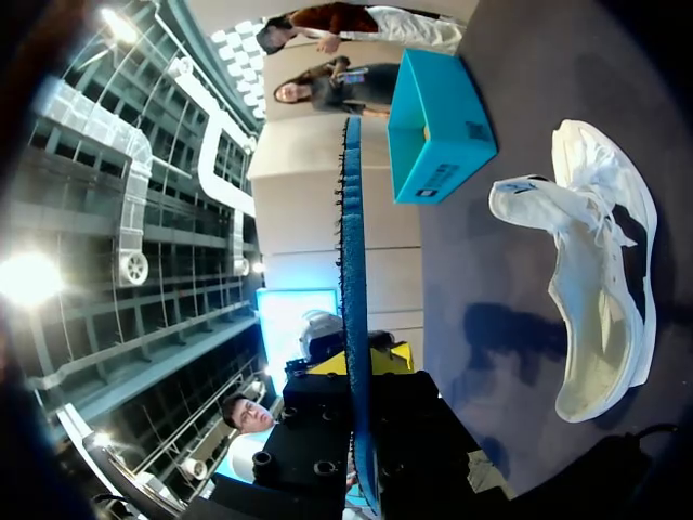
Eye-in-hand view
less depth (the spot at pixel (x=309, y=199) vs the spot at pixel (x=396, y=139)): The spot at pixel (x=396, y=139)
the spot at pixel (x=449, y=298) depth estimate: 24.9 inches
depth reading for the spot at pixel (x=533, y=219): 5.6 inches
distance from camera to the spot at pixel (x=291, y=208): 68.3 inches
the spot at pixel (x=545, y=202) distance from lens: 5.1 inches
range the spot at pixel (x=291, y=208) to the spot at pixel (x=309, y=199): 6.3 inches
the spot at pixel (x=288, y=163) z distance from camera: 62.6 inches
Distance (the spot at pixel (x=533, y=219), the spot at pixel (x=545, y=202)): 0.7 inches
